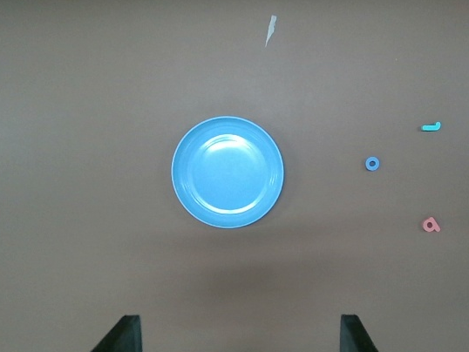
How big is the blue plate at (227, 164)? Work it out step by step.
True span ~ 19.9 cm
Edges: (188, 132), (267, 212)
Span in pixels = sqrt((267 - 188)**2 + (212 - 132)**2) = 112 px
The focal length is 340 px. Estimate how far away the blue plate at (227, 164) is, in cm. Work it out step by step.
Distance from the camera = focal length * true span / span in pixels = 340 * 19.9 / 112 = 60.4 cm
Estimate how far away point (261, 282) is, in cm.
64.6
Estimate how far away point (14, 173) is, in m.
0.619
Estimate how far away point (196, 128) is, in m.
0.590
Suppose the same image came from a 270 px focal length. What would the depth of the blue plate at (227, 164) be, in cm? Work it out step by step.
Distance from the camera = focal length * true span / span in pixels = 270 * 19.9 / 112 = 48.0 cm
